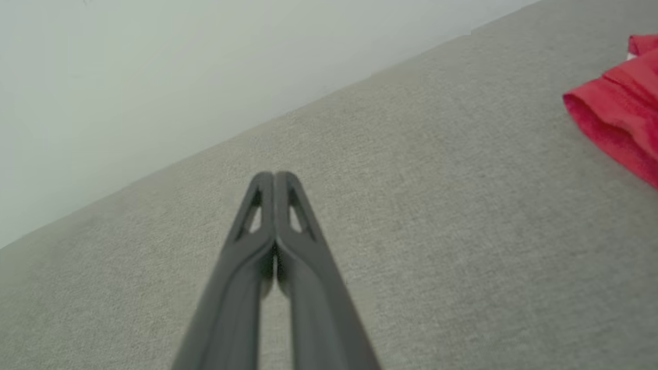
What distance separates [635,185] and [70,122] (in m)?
0.784

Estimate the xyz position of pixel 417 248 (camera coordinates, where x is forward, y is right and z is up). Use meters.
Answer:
(0.239, 0.051, -0.037)

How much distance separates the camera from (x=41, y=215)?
77.1 cm

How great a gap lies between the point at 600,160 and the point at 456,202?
8.2 cm

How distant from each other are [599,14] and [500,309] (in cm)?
32.5

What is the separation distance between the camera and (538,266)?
8.20 inches

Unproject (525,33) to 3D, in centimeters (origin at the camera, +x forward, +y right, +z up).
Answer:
(40.0, 19.2, 15.1)

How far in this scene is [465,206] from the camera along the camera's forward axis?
25.1cm

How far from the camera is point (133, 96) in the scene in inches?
24.91

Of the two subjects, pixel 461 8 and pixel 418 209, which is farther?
pixel 461 8

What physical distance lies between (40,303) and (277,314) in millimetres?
290

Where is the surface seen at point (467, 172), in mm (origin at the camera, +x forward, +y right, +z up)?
(270, 90, 9)

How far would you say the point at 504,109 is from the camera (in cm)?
30.9

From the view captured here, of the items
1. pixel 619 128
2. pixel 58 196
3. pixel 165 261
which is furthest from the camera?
pixel 58 196

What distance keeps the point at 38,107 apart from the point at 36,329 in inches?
19.40

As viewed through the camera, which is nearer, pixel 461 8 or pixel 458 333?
pixel 458 333

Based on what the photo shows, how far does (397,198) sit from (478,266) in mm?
73

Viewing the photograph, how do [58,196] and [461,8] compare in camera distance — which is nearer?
[461,8]

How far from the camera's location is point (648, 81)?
0.757 ft

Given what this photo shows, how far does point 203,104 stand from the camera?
2.138ft

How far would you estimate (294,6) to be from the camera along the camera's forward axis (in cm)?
57.3

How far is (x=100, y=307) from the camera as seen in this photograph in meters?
0.309

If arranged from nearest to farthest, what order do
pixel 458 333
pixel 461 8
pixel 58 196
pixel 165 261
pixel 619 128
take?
1. pixel 458 333
2. pixel 619 128
3. pixel 165 261
4. pixel 461 8
5. pixel 58 196
